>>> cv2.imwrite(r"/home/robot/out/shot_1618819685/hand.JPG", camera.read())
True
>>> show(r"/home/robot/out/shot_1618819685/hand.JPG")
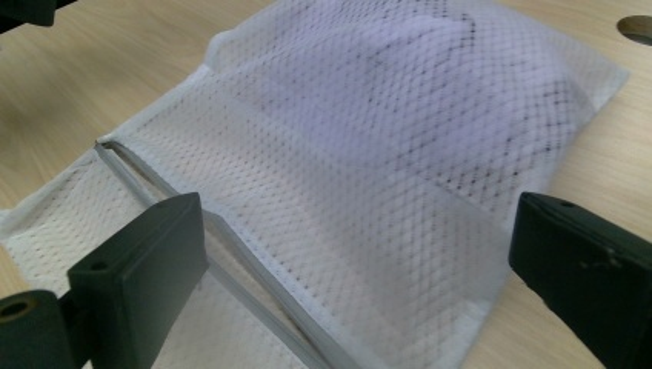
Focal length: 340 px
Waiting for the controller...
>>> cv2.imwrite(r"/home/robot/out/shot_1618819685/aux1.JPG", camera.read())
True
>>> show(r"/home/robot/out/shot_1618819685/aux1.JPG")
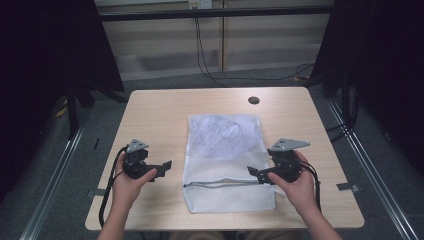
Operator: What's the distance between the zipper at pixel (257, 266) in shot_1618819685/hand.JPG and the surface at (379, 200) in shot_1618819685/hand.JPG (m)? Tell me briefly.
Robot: About 0.079m apart.
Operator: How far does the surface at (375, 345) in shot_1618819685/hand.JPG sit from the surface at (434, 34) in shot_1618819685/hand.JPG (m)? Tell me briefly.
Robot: The distance is about 0.174m.
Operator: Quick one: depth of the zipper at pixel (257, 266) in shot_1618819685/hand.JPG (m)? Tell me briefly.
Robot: 0.190m.
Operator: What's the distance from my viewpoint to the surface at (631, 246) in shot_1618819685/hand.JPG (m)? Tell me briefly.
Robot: It's about 0.066m away.
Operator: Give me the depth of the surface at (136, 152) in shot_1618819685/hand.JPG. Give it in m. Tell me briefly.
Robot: Estimated at 0.251m.
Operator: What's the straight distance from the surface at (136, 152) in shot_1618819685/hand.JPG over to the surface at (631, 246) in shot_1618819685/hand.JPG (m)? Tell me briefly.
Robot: Approximately 0.277m.
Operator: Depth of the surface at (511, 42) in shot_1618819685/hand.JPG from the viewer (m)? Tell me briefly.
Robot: Depth: 0.193m.
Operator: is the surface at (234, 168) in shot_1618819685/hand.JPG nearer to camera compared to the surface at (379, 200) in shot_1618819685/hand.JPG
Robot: No
